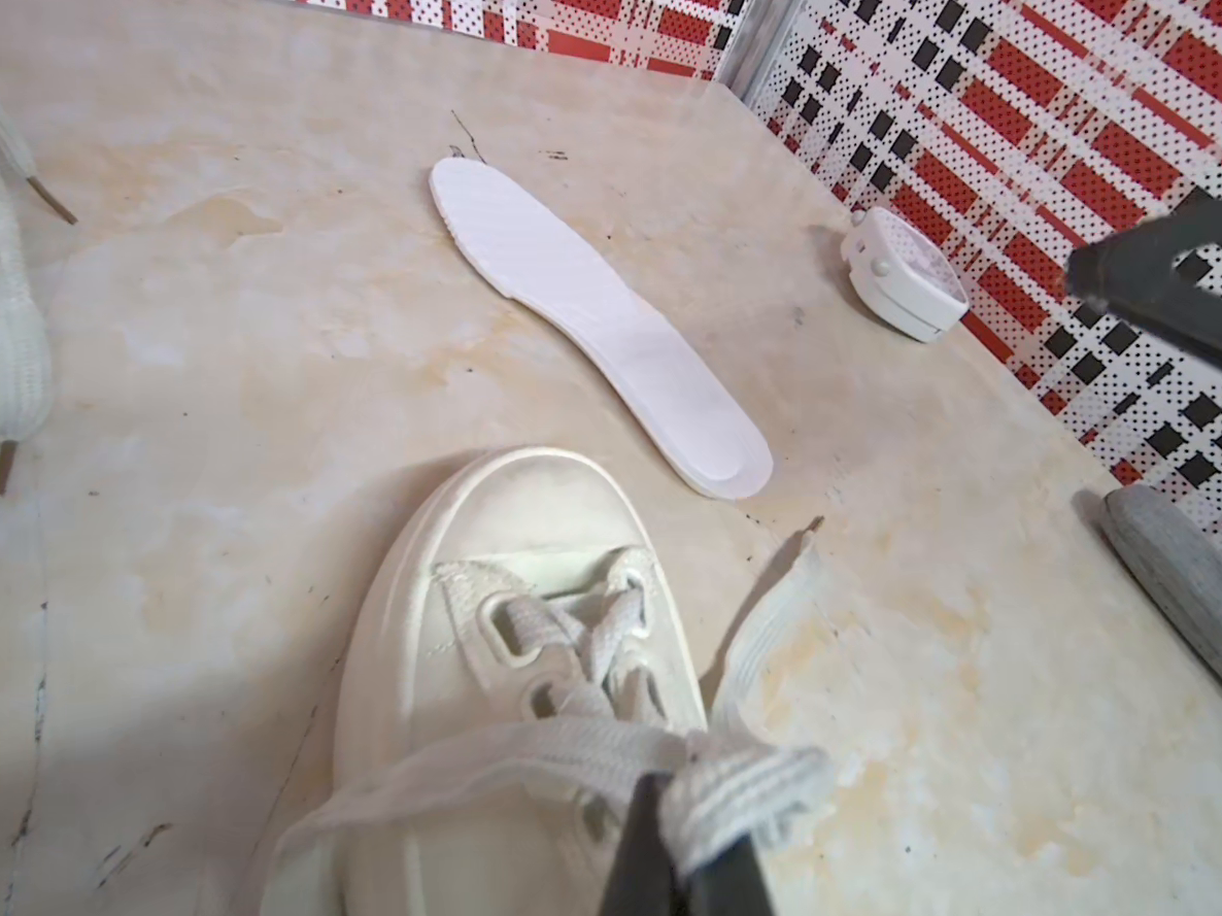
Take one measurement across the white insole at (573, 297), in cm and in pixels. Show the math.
True span: about 23.9 cm
Endpoints: (438, 161), (762, 486)
Span in the image = sqrt((762 - 438)^2 + (486 - 161)^2) = 459 px
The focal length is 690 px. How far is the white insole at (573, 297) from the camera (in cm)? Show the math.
Distance = focal length * true span / span in the image = 690 * 23.9 / 459 = 35.9 cm
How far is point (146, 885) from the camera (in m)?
0.160
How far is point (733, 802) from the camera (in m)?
0.083
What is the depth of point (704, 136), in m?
0.609
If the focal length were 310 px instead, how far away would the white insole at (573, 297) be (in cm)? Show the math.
Distance = focal length * true span / span in the image = 310 * 23.9 / 459 = 16.1 cm
